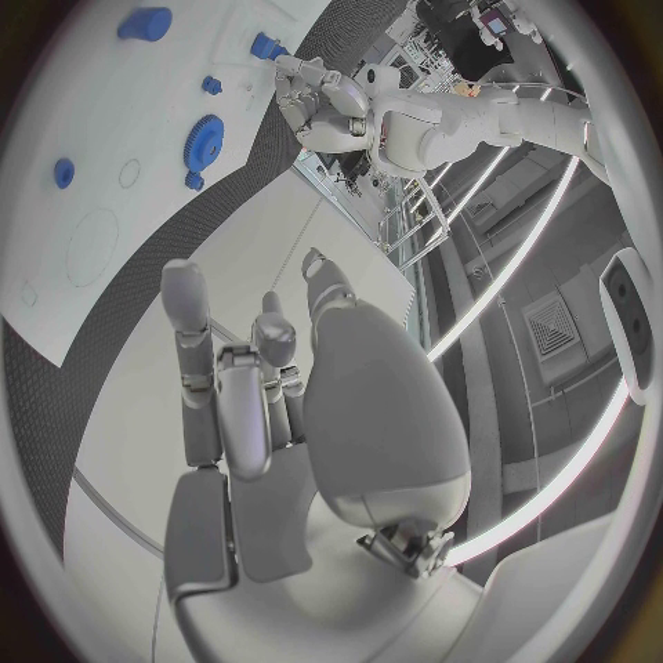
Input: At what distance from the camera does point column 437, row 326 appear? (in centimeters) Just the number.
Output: 234.4
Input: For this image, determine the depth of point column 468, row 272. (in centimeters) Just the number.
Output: 222.5
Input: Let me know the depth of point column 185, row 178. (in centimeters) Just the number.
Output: 12.8
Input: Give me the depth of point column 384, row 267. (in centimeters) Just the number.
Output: 104.9
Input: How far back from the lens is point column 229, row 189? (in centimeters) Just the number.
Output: 26.2
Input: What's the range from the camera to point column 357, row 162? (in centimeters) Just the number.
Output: 133.5
